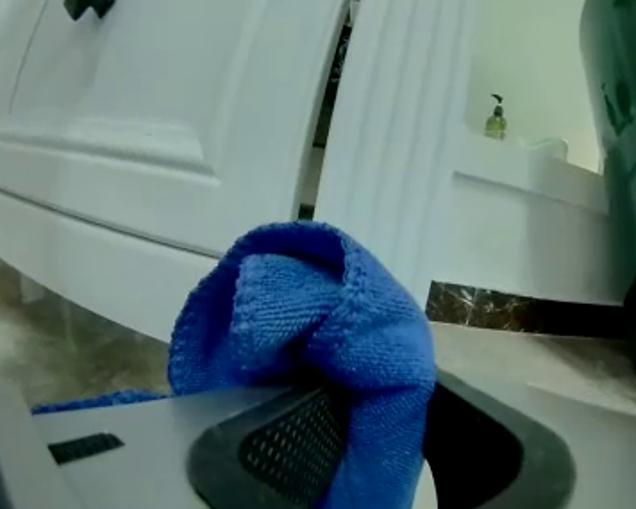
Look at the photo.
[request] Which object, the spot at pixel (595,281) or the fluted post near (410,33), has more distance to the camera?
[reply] spot at pixel (595,281)
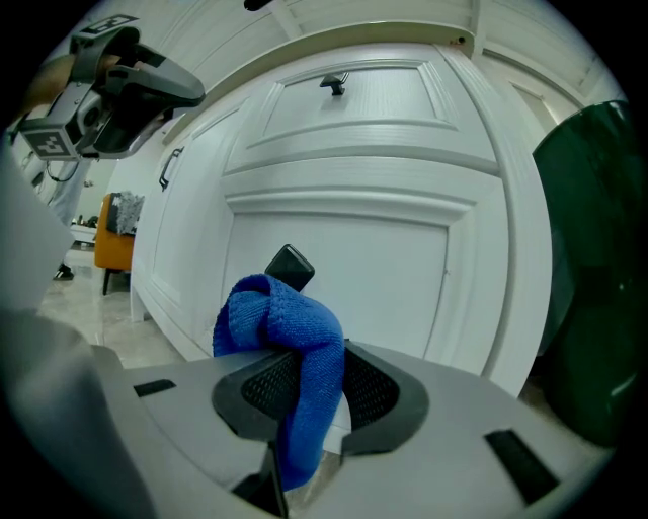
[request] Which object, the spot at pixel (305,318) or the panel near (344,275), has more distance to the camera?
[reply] panel near (344,275)
